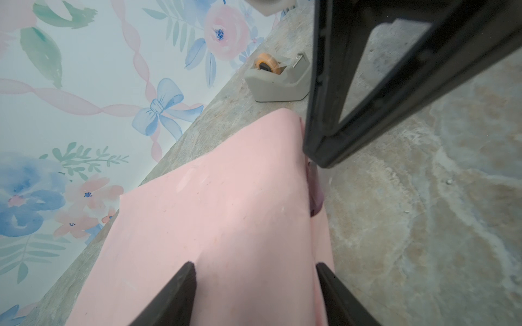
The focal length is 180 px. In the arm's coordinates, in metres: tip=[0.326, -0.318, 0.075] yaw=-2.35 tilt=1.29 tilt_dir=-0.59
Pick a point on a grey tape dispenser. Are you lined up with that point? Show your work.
Grey tape dispenser: at (278, 79)
Where the gripper would land if it went straight down: (255, 272)
Offset right in the image ≈ 0.024 m
Offset up in the image ≈ 0.253 m
Image right, in the arm's axes = (cos(yaw), sin(yaw)) = (cos(-2.35), sin(-2.35)) = (-0.703, -0.711)
Image up, in the arm's axes = (-sin(yaw), cos(yaw)) = (0.711, -0.703)
Move = offset right × image right + offset up × image up = 0.024 × (-0.703, -0.711) + 0.253 × (0.711, -0.703) = (0.163, -0.195) m
New position = tip + move = (0.326, -0.318) + (0.163, -0.195) = (0.489, -0.513) m
Length of the move = √(0.163² + (-0.195)²) = 0.254 m
Lined up (within 0.02 m)? 0.254 ≥ 0.02, so no
